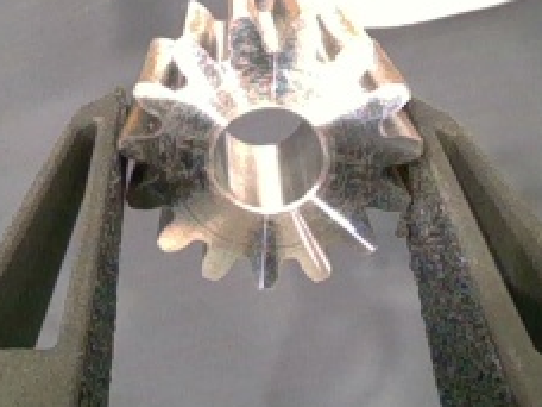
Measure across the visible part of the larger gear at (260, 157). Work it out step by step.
Actual size ≈ 4.3 cm
Endpoints: (204, 271), (335, 9)
Apparent size = √((335 − 204)² + (271 − 9)²) = 293 px
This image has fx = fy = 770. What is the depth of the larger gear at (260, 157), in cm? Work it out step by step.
Depth = focal length × actual size / apparent size = 770 × 4.3 / 293 = 11.3 cm
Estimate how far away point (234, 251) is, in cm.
11.5
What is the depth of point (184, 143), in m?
0.108
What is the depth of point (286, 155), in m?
0.117
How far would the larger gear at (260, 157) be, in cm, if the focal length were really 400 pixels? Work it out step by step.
Depth = focal length × actual size / apparent size = 400 × 4.3 / 293 = 5.9 cm
